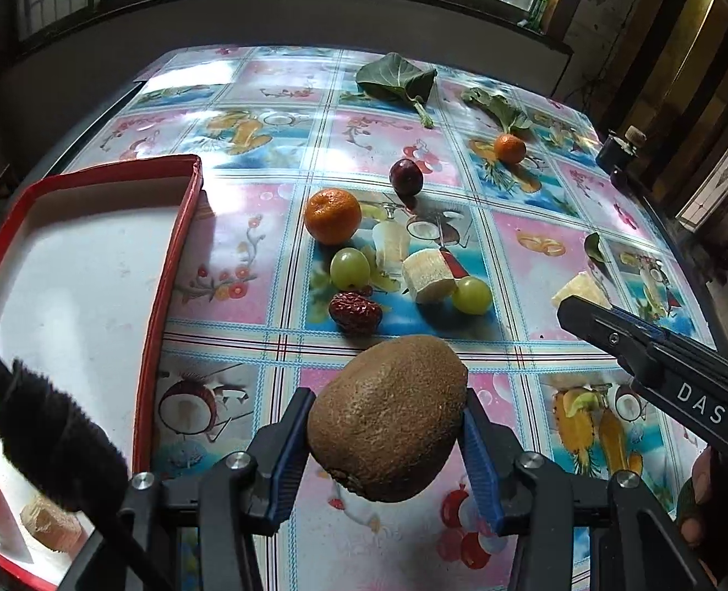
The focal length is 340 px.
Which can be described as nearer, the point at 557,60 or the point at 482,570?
the point at 482,570

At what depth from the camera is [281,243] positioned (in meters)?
0.221

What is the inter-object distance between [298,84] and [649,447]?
54.0cm

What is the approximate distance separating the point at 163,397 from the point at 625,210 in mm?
528

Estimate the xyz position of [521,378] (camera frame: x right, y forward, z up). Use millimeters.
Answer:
(97, 189, -51)

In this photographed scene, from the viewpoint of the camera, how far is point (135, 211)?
0.710 feet

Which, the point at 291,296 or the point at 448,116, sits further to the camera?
the point at 448,116

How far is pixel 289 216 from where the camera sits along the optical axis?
0.775ft

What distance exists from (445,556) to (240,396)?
0.131 m

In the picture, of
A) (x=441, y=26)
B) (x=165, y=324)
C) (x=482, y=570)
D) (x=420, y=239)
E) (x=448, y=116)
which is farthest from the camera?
(x=441, y=26)

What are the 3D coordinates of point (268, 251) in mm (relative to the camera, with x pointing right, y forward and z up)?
(-63, 216, 29)

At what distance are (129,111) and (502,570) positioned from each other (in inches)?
22.89

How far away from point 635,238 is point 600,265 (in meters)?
0.124

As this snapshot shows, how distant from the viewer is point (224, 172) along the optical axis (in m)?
0.258

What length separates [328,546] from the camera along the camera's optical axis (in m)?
0.124

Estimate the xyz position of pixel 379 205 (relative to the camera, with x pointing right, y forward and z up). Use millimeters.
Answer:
(12, 256, 70)

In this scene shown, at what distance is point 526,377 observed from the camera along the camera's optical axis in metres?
0.189

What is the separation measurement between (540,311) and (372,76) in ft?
1.282

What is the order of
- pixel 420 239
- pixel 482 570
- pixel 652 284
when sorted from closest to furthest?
pixel 482 570
pixel 420 239
pixel 652 284

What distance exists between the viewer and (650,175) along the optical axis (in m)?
1.044

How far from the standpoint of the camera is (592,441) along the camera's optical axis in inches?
6.57

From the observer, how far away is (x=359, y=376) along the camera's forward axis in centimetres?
10.3

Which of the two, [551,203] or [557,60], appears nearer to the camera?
[551,203]
